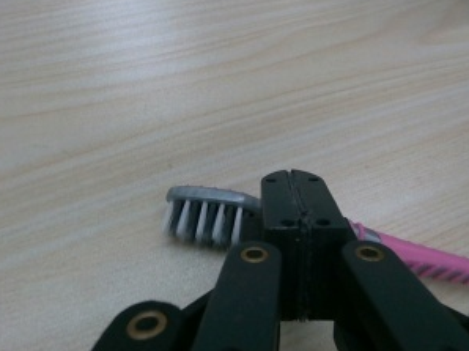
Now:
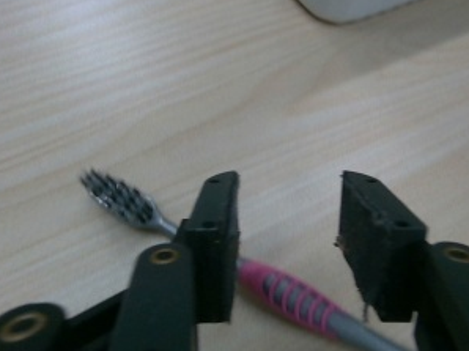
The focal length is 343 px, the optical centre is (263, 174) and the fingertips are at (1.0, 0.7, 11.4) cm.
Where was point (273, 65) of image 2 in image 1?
[400, 6]
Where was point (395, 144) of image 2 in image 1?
out of view
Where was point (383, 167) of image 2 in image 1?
out of view
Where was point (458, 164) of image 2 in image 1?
out of view
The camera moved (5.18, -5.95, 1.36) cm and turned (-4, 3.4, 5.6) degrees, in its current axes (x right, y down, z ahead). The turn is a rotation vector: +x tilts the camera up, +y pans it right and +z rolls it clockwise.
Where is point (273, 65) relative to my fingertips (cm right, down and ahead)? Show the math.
Same point in image 1: (400, 6)
Lens distortion: small
With the camera's turn undone = (400, 6) rotated by (4, -3.4, -5.6) degrees = (363, -33)
Shift in y = -33 − 65 = -98 px
Pixels from centre = -33 − 174 = -207 px
Depth = (focal length × move down − pixels from centre × move ahead) / shift = (343 × (-5.95) − (-207) × 1.36) / (-98) = (-2040.85 − (-281.52)) / (-98) = -1759.33 / (-98) = 18.0 cm
Right of the camera = (x − centre x) × depth / focal length = (273 − 263) × 18.0 / 343 = 0.5 cm
Down from the camera = (y − centre y) × depth / focal length = (65 − 174) × 18.0 / 343 = -5.7 cm
Offset = (right, down, depth) − fingertips = (0.5, -5.7, 18.0) − (1.0, 0.7, 11.4) = (-0.5, -6.4, 6.6) cm
Between the fingers? no
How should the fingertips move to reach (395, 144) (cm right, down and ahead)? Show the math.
Same point in image 1: out of view, so can't triangulate
Estimated depth ≈ 15.9 cm
Right of the camera = (x − centre x) × depth / focal length = (395 − 263) × 15.9 / 343 = 6.1 cm
Down from the camera = (y − centre y) × depth / focal length = (144 − 174) × 15.9 / 343 = -1.4 cm
Offset = (right, down, depth) − fingertips = (6.1, -1.4, 15.9) − (1.0, 0.7, 11.4) = (5.1, -2.1, 4.5) cm
Between the fingers? no
